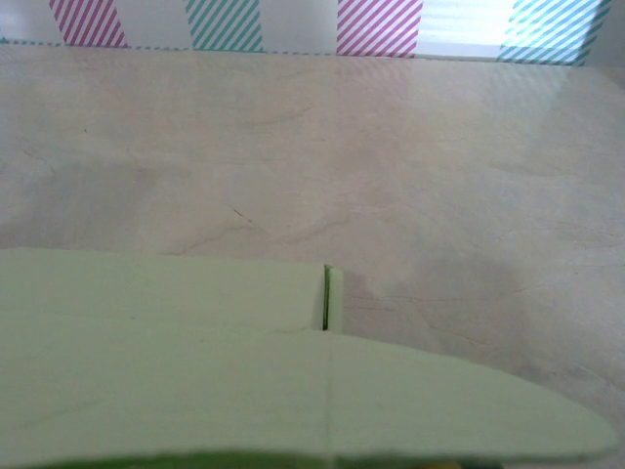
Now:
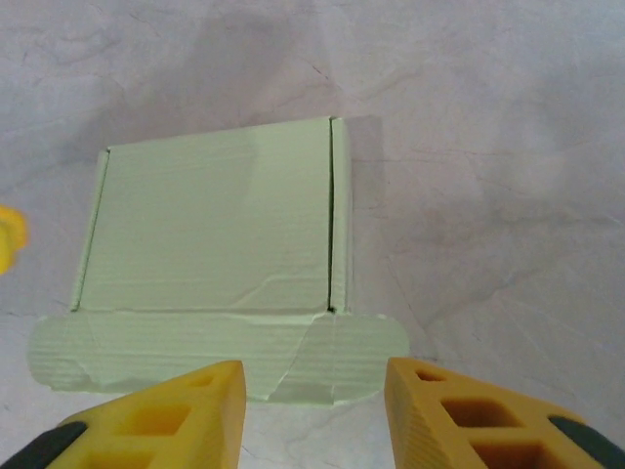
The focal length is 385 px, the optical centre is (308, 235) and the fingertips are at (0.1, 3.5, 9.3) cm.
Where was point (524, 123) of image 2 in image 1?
[463, 271]
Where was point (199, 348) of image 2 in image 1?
out of view
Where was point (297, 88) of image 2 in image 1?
[216, 229]
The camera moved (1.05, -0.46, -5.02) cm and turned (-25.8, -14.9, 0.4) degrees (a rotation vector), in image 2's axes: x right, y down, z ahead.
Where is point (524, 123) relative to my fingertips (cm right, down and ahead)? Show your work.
In image 1: (463, 271)
Lens distortion: small
Corrected for the turn = (463, 271) rotated by (25.8, 14.9, -0.4) degrees = (614, 79)
Disparity in x = 614 - 524 = 90 px
Pixels from centre = 614 - 308 = 306 px
Depth = (focal length × move right - pixels from centre × move ahead) / disparity = (385 × 1.05 - 306 × (-5.02)) / 90 = (404.25 - (-1536.12)) / 90 = 1940.37 / 90 = 21.6 cm
Right of the camera ≈ 12.3 cm
Down from the camera ≈ -6.4 cm
From the fingertips = (right, down, depth) - fingertips = (12.3, -6.4, 21.6) - (0.1, 3.5, 9.3) = (12.2, -9.9, 12.3) cm
Is that point where the fingertips would close? no
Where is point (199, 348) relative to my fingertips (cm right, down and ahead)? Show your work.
In image 1: out of view, so can't triangulate
Depth by eye ≈ 18.1 cm
Right of the camera = (x - centre x) × depth / focal length = (199 - 308) × 18.1 / 385 = -5.1 cm
Down from the camera = (y - centre y) × depth / focal length = (348 - 235) × 18.1 / 385 = 5.3 cm
From the fingertips = (right, down, depth) - fingertips = (-5.1, 5.3, 18.1) - (0.1, 3.5, 9.3) = (-5.2, 1.8, 8.8) cm
Is that point where the fingertips would close? no
